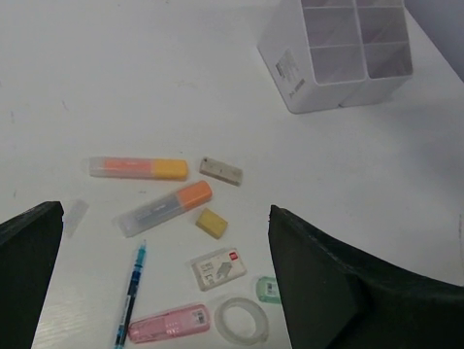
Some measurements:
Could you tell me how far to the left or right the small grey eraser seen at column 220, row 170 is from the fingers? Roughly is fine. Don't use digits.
Right by six centimetres
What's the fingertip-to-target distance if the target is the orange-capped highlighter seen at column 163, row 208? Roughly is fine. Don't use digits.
Twenty-nine centimetres
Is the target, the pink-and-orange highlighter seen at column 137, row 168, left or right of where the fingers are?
Left
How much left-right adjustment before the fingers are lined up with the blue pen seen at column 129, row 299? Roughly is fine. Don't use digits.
Left by five centimetres
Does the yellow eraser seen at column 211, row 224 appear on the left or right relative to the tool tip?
Right
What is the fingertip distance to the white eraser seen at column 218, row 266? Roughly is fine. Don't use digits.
Twenty-nine centimetres
